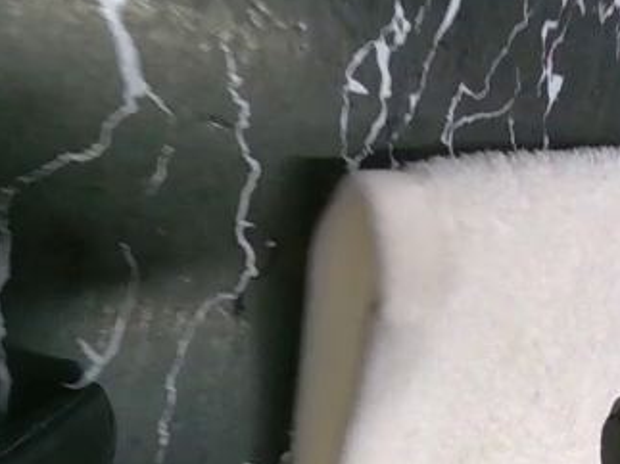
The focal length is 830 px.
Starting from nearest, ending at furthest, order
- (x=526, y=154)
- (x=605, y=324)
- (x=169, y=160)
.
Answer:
(x=169, y=160) → (x=526, y=154) → (x=605, y=324)

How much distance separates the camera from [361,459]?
0.572 ft

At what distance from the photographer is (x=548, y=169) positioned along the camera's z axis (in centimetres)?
19.5

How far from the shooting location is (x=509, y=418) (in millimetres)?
208

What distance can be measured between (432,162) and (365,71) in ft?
0.086

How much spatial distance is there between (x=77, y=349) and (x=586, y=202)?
127mm

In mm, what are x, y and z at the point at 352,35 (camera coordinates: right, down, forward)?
(8, -37, 160)

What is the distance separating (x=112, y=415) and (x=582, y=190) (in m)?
0.123

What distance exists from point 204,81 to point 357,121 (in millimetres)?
34

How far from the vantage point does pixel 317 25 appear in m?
0.156

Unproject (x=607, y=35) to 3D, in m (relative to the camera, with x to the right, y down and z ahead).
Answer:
(0.073, -0.048, 0.202)

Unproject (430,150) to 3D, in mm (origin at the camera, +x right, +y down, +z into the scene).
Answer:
(26, -17, 180)

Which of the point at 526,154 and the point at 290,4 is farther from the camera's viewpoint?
the point at 526,154

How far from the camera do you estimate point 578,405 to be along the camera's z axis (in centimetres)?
22.5

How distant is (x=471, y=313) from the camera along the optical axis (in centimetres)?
18.8

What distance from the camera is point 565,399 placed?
0.221m

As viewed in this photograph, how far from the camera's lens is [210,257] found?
6.13 inches

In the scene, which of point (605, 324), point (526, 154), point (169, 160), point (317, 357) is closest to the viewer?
point (169, 160)

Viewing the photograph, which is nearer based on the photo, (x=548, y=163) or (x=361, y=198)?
(x=361, y=198)

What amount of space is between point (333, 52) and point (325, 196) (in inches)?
1.09

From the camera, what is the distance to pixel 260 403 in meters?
0.172

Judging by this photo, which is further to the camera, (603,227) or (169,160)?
(603,227)

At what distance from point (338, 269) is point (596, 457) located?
0.125m
